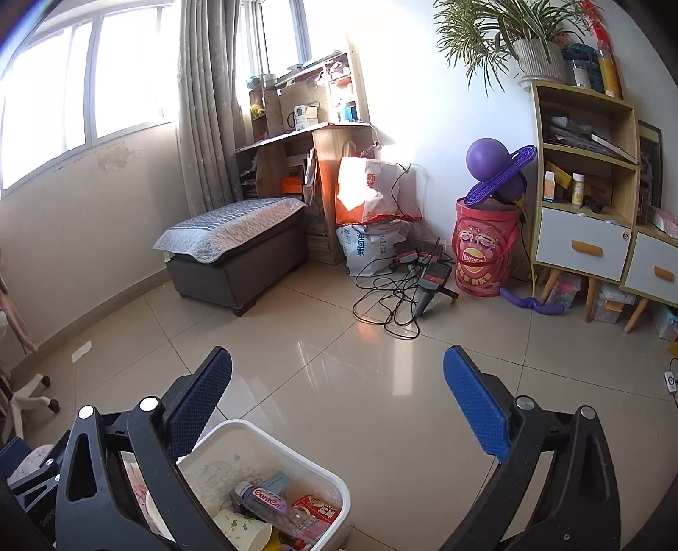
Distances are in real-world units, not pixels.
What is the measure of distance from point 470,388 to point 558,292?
101.1 centimetres

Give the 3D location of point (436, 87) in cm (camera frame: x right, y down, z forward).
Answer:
(43.4, -84.3, 87.8)

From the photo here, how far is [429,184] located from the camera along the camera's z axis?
3.697 feet

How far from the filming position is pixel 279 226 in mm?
1191

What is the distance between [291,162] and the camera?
64.48 inches

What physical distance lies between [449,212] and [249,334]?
1013mm

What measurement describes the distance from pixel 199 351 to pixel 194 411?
0.958 metres

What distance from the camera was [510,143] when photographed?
804 millimetres

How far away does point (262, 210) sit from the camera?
1.091 metres

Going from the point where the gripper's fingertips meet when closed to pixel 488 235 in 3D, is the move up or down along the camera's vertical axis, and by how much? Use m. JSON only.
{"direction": "up", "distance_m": 0.182}

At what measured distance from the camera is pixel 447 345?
74.3cm

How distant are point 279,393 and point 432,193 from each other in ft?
3.454

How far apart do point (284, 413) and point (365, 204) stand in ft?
2.941

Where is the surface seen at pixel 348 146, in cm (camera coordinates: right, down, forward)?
(5.1, -68.4, 124.7)

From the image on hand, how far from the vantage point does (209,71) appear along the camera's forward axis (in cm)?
112.0

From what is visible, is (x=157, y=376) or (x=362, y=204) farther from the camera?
(x=362, y=204)

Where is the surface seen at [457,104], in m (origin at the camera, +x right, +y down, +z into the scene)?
(0.511, -0.746, 0.864)

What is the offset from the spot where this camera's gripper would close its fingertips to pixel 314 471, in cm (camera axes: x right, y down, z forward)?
(-3.1, 19.3, 11.8)

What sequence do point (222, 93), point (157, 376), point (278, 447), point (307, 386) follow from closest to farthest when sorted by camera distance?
point (278, 447)
point (307, 386)
point (157, 376)
point (222, 93)

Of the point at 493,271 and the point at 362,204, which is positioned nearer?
the point at 493,271

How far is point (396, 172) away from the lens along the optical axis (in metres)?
1.112

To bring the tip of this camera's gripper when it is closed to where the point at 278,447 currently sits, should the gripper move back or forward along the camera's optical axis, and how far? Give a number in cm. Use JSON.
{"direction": "forward", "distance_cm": 14.7}

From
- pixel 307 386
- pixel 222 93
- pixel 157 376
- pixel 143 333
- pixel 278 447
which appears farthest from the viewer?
pixel 222 93

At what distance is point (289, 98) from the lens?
153.9 cm

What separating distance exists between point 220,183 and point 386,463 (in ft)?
5.434

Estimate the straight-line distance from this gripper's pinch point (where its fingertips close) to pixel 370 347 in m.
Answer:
0.699

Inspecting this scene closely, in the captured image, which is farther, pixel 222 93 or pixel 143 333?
pixel 222 93
